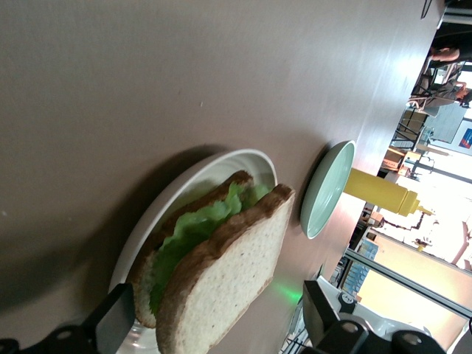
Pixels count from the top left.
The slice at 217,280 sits 2.1 cm from the gripper's fingertips.
